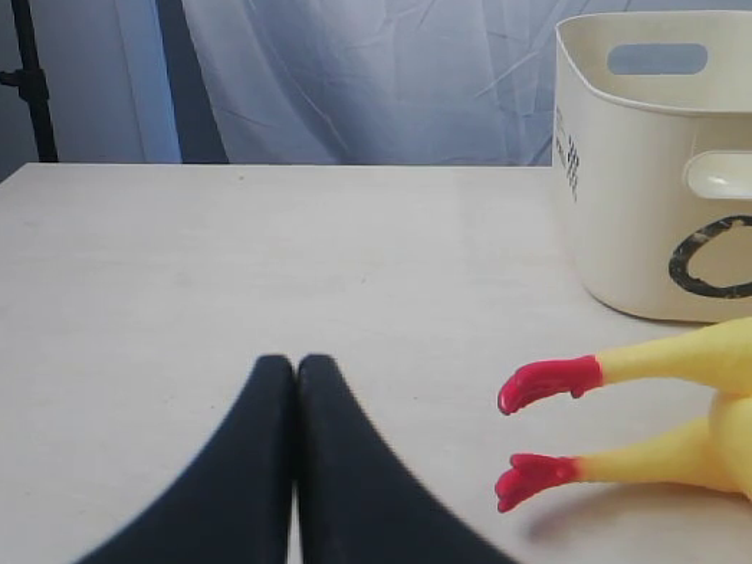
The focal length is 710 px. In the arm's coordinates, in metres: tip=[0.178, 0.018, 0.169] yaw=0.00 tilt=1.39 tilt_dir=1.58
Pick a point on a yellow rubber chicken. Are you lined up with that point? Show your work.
Yellow rubber chicken: pixel (705, 452)
Where the gripper would land if lowered straight down: below the image
Offset right in the image ≈ 0.174 m
Offset up in the image ≈ 0.133 m
Image right, in the arm's axes = (cos(yaw), sin(yaw)) = (cos(0.00), sin(0.00)) = (1.000, 0.000)
Image up, in the arm's axes = (-sin(yaw), cos(yaw)) = (0.000, 1.000)
Move = offset right × image right + offset up × image up = 0.174 × (1.000, 0.000) + 0.133 × (0.000, 1.000) = (0.174, 0.133) m
New position = tip + move = (0.178, 0.018) + (0.174, 0.133) = (0.352, 0.151) m
Length of the move = √(0.174² + 0.133²) = 0.219 m
Lined up (within 0.02 m)? 0.219 ≥ 0.02, so no
